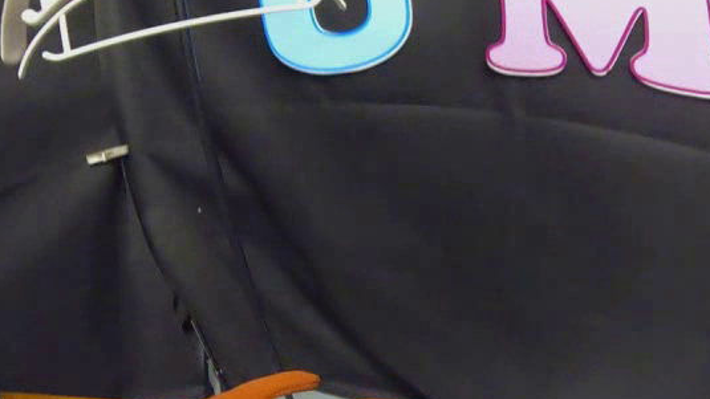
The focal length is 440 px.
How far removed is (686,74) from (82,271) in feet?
4.252

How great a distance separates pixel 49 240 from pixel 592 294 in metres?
1.173

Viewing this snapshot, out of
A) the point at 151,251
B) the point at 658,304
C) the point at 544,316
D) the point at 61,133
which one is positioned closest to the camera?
the point at 658,304

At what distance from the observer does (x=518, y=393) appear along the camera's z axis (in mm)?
739

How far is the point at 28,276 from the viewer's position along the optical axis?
2.660 ft

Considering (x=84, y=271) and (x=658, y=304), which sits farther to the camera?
(x=84, y=271)

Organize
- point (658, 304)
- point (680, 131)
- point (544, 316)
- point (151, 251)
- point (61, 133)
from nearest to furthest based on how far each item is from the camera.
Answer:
1. point (680, 131)
2. point (658, 304)
3. point (544, 316)
4. point (61, 133)
5. point (151, 251)

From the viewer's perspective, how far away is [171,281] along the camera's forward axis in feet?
3.445

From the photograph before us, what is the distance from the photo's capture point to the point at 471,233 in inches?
26.83

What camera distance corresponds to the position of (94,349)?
947 millimetres

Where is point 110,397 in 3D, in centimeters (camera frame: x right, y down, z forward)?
(-75.7, 64.3, 99.2)

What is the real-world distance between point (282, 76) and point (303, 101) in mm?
70

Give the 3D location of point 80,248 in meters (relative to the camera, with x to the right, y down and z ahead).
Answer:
(-0.688, 0.109, 0.891)

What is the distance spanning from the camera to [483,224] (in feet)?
2.183

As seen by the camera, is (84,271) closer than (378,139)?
No

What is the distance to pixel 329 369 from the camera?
1.064 m

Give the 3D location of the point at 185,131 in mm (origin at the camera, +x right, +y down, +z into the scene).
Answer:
(-371, -181, 873)

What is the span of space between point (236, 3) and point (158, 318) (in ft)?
3.041

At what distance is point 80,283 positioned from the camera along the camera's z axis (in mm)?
902

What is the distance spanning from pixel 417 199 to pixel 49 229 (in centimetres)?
86.2

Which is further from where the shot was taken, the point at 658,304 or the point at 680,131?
the point at 658,304

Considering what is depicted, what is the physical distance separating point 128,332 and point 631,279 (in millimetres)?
1198

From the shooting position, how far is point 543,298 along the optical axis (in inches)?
25.59
